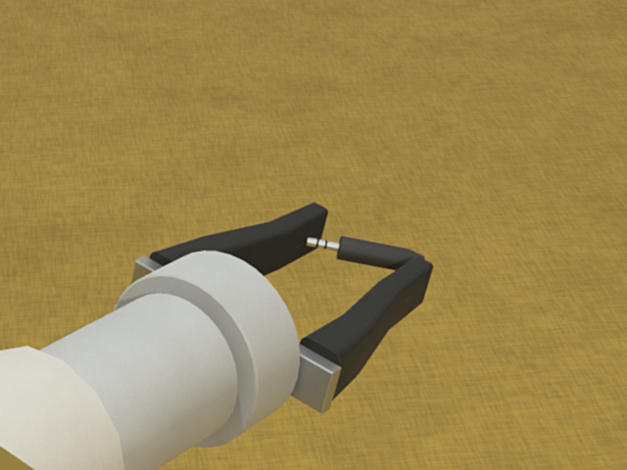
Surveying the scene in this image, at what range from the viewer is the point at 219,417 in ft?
1.746

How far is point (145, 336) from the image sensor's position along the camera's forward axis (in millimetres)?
512

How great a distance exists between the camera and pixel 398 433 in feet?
2.967

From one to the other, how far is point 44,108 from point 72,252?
249mm

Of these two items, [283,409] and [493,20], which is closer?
[283,409]

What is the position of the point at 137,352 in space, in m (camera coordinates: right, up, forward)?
(-0.056, -0.037, 0.504)

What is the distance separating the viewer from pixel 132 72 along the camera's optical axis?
53.83 inches

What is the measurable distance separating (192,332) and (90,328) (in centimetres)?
3.4

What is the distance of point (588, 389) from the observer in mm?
952

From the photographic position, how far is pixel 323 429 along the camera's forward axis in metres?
0.905

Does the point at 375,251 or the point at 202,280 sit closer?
the point at 202,280

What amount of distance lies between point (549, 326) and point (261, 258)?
16.97 inches

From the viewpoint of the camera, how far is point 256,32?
146.3cm

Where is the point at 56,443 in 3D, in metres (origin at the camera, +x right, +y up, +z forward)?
(-0.075, -0.060, 0.458)

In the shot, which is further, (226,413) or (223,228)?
(223,228)

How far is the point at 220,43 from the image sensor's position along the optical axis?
1436mm

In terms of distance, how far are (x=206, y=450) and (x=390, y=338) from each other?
16.6 cm

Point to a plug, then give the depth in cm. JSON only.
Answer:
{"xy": [366, 252], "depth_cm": 64.3}
